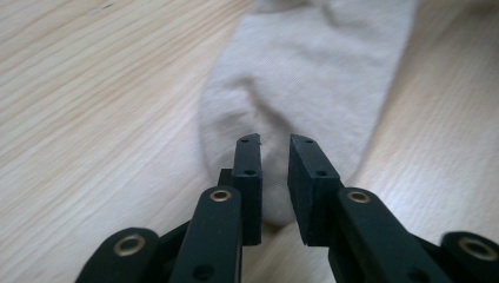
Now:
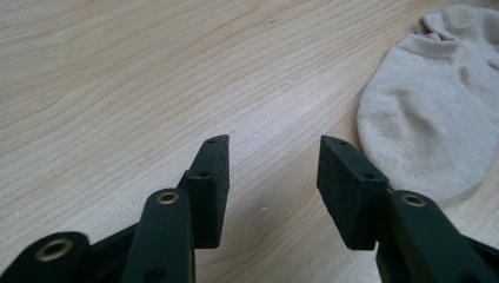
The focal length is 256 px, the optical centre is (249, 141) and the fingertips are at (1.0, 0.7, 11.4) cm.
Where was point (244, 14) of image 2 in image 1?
[69, 0]
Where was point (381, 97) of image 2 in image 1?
[225, 93]
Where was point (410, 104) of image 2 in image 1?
[258, 95]
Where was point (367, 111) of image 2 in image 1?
[208, 118]
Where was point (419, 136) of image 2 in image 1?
[279, 132]
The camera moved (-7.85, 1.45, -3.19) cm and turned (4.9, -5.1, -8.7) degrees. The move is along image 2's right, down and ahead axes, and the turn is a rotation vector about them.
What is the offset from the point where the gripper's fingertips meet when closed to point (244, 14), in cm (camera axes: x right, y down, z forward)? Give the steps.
Match in image 1: (69, 0)
Lens distortion: small
Without the rotation = (69, 0) rotated by (-4.9, 5.1, 8.7) degrees = (127, 12)
Parallax in x = 127 - 244 = -117 px
Pixels from centre = 127 - 249 = -122 px
Depth = (focal length · move right - pixels from centre · move ahead) / parallax = (256 · (-7.85) - (-122) · (-3.19)) / (-117) = (-2009.6 - 389.18) / (-117) = -2398.78 / (-117) = 20.5 cm
Right of the camera ≈ -0.5 cm
Down from the camera ≈ -10.3 cm
Offset = (right, down, depth) - fingertips = (-0.5, -10.3, 20.5) - (1.0, 0.7, 11.4) = (-1.5, -11.0, 9.1) cm
Would the fingertips close on that exact spot? no
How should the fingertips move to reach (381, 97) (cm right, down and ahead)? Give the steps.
Match in image 1: (225, 93)
Lens distortion: small
Without the rotation = (225, 93) rotated by (-4.9, 5.1, 8.7) degrees = (254, 114)
Parallax in x = 254 - 381 = -127 px
Pixels from centre = 254 - 249 = 5 px
Depth = (focal length · move right - pixels from centre · move ahead) / parallax = (256 · (-7.85) - 5 · (-3.19)) / (-127) = (-2009.6 - (-15.95)) / (-127) = -1993.65 / (-127) = 15.7 cm
Right of the camera = (x - centre x) · depth / focal length = (381 - 249) · 15.7 / 256 = 8.1 cm
Down from the camera = (y - centre y) · depth / focal length = (97 - 141) · 15.7 / 256 = -2.7 cm
Offset = (right, down, depth) - fingertips = (8.1, -2.7, 15.7) - (1.0, 0.7, 11.4) = (7.1, -3.4, 4.3) cm
Would the fingertips close on that exact spot? no
